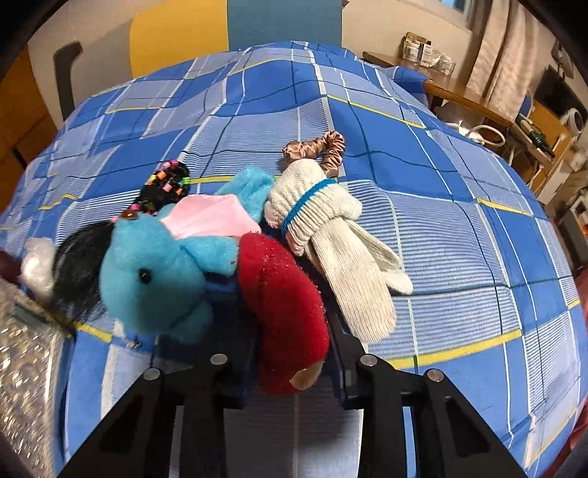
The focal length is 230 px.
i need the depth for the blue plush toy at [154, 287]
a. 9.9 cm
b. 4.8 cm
a.
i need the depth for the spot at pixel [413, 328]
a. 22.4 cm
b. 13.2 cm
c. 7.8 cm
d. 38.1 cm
b.
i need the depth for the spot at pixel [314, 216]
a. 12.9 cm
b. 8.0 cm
a.
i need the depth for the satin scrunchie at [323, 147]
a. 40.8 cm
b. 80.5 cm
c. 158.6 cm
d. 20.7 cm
d.
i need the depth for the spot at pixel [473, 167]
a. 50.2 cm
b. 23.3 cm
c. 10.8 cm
b.
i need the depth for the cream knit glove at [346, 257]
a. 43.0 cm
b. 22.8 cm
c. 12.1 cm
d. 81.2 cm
c.
